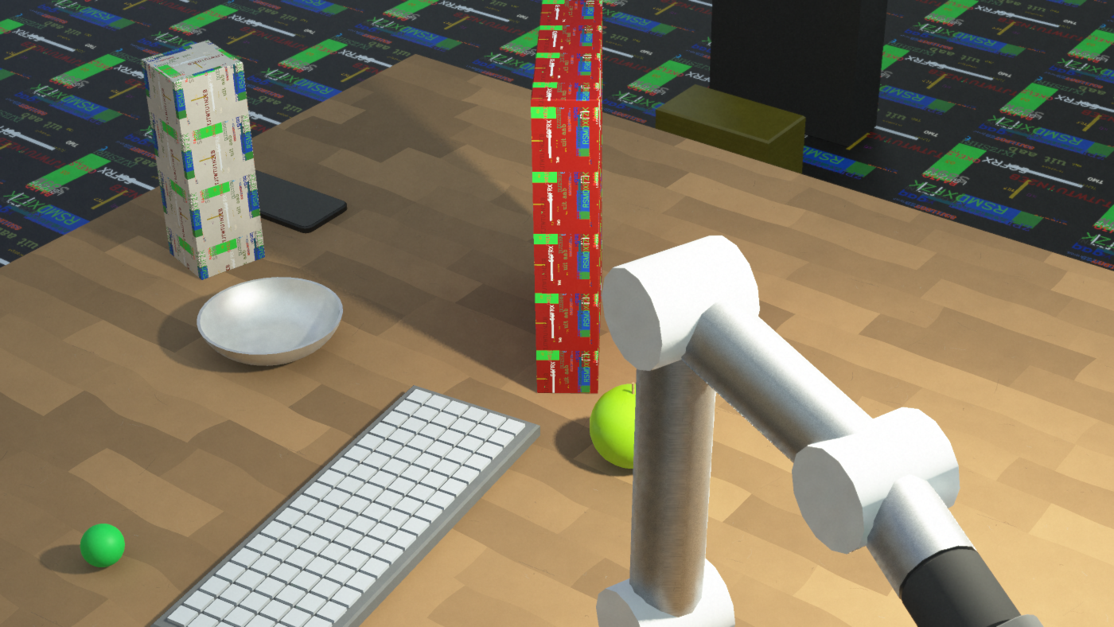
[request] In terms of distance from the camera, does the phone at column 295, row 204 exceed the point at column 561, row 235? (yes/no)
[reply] yes
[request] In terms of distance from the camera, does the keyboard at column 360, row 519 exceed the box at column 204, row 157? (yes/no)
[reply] no
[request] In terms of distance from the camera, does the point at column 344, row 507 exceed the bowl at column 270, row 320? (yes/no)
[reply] no
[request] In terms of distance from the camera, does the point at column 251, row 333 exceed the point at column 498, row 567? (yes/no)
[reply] yes
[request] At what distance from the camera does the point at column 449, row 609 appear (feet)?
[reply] 4.4
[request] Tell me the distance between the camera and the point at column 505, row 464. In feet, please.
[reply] 4.9
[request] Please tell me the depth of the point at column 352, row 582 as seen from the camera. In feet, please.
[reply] 4.4
